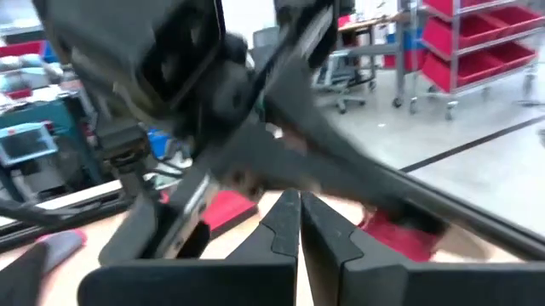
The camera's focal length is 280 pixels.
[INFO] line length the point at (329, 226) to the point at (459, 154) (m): 2.26
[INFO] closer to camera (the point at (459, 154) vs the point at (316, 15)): point at (316, 15)
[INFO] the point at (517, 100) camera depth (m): 2.62
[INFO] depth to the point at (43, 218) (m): 0.44
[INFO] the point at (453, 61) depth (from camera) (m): 2.42
